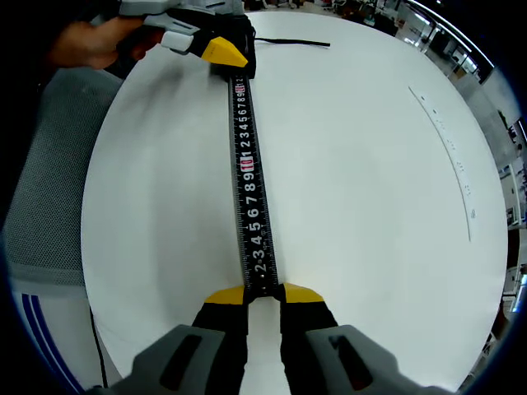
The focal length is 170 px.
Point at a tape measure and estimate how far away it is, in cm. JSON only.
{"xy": [255, 236], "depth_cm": 11.8}
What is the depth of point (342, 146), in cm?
15.2
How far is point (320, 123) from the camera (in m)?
0.159
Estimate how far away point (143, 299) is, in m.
0.122
